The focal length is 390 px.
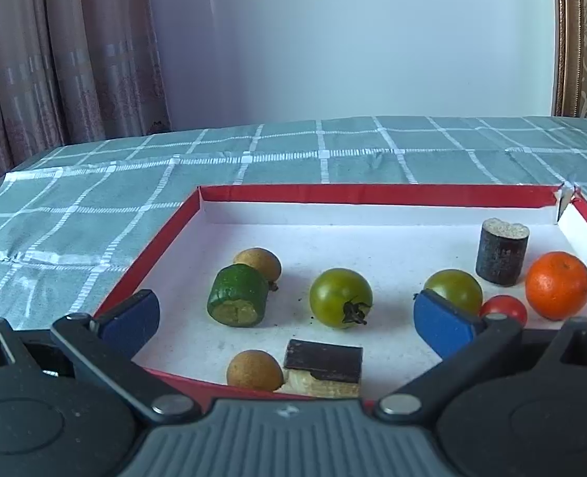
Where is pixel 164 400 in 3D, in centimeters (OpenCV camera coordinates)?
(-2.3, 3.0, 6.4)

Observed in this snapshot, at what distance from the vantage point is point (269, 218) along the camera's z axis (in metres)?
0.319

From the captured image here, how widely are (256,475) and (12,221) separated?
44.2cm

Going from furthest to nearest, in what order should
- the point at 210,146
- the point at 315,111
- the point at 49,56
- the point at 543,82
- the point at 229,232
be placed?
the point at 315,111 > the point at 543,82 > the point at 49,56 > the point at 210,146 > the point at 229,232

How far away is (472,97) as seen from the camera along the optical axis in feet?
3.171

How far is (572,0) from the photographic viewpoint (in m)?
0.643

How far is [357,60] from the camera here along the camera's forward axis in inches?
40.00

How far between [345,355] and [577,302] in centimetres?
14.9

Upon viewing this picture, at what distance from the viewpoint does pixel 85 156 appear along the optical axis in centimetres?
54.0

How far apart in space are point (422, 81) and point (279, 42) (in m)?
0.433

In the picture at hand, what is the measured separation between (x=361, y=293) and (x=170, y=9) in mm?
1229

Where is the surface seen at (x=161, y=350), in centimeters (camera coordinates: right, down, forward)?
(-7.5, 6.6, 20.9)

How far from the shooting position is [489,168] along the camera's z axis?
0.397 meters

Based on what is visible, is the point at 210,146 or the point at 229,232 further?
the point at 210,146

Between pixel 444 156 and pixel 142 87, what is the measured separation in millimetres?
1093

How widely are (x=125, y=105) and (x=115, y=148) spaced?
64.8cm

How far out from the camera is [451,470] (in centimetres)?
4.7

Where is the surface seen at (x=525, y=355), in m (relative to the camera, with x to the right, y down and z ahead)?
(0.059, 0.031, 0.083)

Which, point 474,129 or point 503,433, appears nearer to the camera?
point 503,433

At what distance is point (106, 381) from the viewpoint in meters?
0.068

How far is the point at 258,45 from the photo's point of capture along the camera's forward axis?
1067mm

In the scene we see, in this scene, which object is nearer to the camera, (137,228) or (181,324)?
(181,324)

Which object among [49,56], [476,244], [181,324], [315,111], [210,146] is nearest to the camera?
[181,324]
